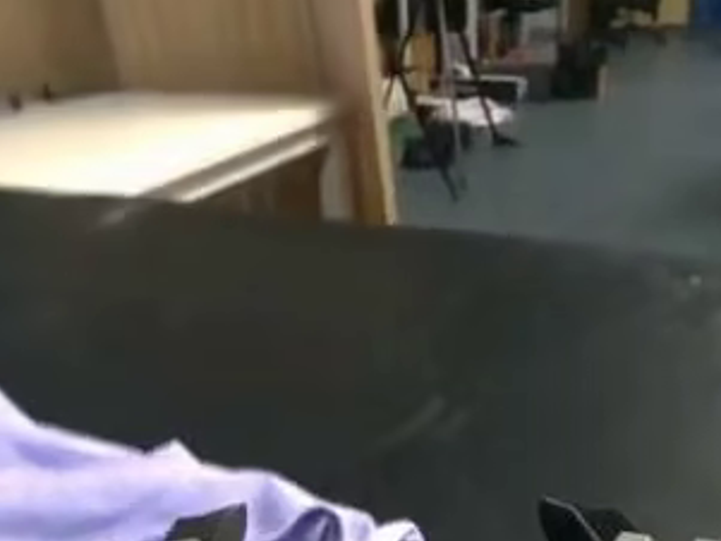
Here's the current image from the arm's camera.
<question>how far the point at (700, 207) from the point at (178, 274)
Report lengths in cm.</question>
<answer>275.9 cm.</answer>
<question>The point at (259, 319) is how far from the camera in cm?</question>
<answer>53.3 cm.</answer>
<question>what depth is the point at (640, 96) at
Report lengths in cm.</question>
<answer>481.7 cm.</answer>
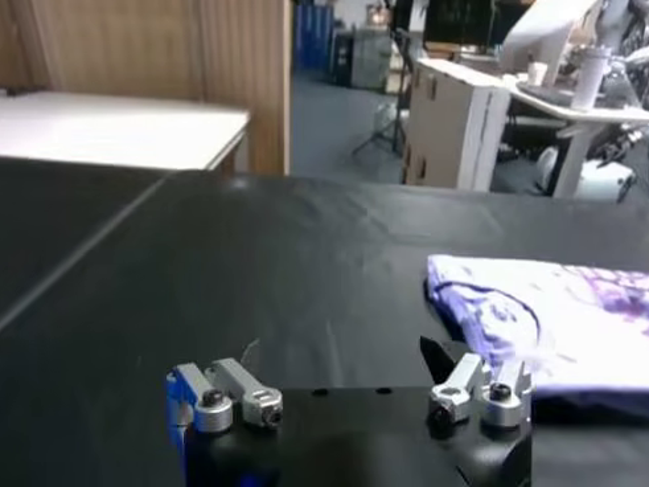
<question>how far the point at (551, 209) from the point at (483, 140)
Report lengths in cm.</question>
<answer>67.9 cm.</answer>
<question>The point at (483, 140) is how far from the camera in cm?</question>
<answer>131.3 cm.</answer>
<question>what depth is the point at (245, 146) at
Report lengths in cm.</question>
<answer>130.3 cm.</answer>
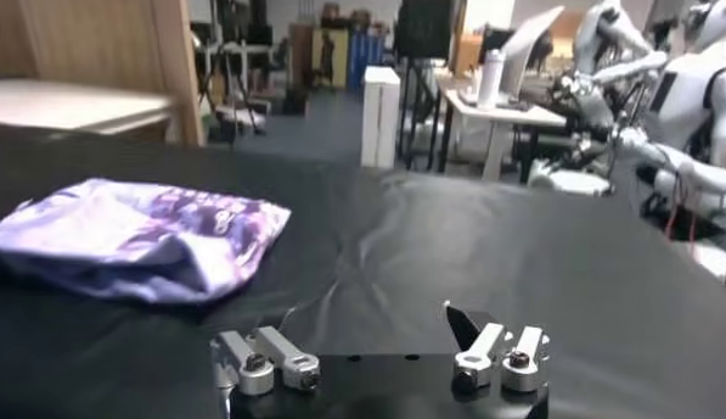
<question>how far the point at (535, 111) from the point at (156, 43)
Report lengths in cm.</question>
<answer>147.5 cm.</answer>
<question>The point at (156, 43) is how far from the camera in cm?</question>
<answer>156.5 cm.</answer>
<question>what depth is the point at (89, 15) at
Report lengths in cm.</question>
<answer>151.7 cm.</answer>
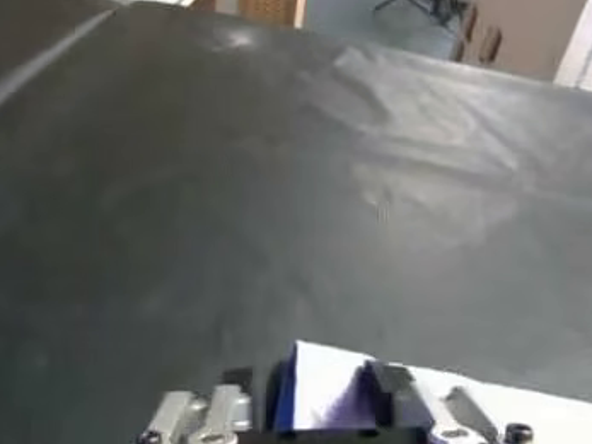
<question>how far the point at (495, 340) from the point at (0, 385)
Report lengths in cm.</question>
<answer>22.3 cm.</answer>
<question>The point at (495, 340) is how far from the camera in cm?</question>
<answer>27.5 cm.</answer>
<question>what depth is the point at (21, 390) at
Report lengths in cm.</question>
<answer>21.6 cm.</answer>
